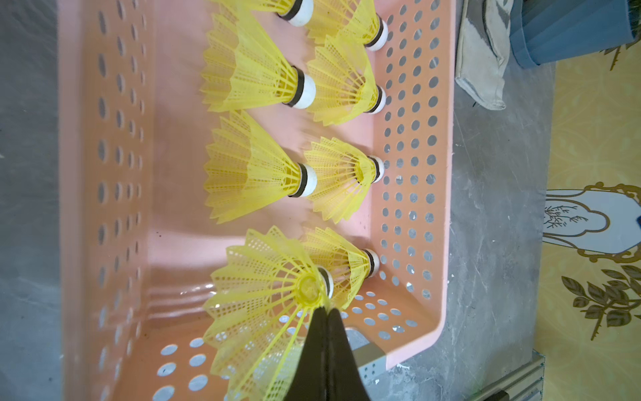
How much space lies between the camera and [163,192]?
0.149 metres

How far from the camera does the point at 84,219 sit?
77 millimetres

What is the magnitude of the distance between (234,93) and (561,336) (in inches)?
31.16

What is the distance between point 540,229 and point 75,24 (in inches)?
28.46

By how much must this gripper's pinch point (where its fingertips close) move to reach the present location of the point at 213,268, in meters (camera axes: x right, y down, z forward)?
(-0.081, 0.002, 0.072)

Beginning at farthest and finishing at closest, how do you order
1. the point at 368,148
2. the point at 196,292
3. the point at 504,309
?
the point at 504,309 > the point at 368,148 > the point at 196,292

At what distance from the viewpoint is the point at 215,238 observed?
16.6cm

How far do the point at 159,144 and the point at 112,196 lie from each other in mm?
64

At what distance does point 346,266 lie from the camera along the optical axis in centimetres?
21.7

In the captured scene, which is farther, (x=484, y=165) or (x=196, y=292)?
(x=484, y=165)

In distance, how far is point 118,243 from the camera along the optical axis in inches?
3.98

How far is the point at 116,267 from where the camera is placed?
10.0 centimetres

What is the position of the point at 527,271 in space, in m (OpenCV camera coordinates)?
(0.433, 0.153, 0.470)

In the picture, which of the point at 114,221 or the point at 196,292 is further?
the point at 196,292

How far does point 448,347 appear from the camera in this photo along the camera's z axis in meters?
0.328

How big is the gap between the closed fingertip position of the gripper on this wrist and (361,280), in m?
0.109

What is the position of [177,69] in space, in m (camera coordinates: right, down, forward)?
(-0.097, -0.079, 0.151)

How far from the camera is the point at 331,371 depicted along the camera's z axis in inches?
2.48

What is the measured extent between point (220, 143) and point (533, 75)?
2.046ft

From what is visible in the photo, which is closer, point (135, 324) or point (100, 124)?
point (100, 124)

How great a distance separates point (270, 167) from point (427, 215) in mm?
131

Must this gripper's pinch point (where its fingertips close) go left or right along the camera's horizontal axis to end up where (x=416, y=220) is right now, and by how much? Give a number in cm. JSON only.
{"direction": "right", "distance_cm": 8.1}

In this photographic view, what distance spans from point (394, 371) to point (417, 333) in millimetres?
150

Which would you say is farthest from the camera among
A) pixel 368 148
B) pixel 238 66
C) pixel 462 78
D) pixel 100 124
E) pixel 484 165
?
pixel 484 165

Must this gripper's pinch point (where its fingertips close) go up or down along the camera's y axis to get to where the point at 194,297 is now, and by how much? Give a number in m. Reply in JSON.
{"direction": "down", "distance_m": 0.019}

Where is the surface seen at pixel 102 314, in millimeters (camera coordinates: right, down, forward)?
(-87, 44, 88)

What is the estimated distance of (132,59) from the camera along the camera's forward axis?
11.5cm
